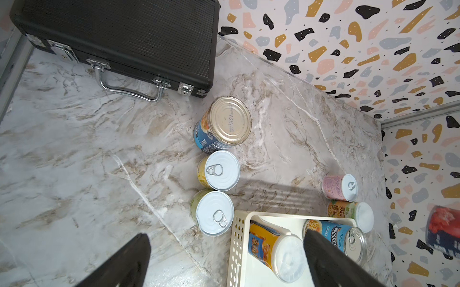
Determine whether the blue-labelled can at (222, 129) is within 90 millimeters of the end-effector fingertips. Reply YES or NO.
NO
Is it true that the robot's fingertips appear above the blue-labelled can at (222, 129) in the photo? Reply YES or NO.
NO
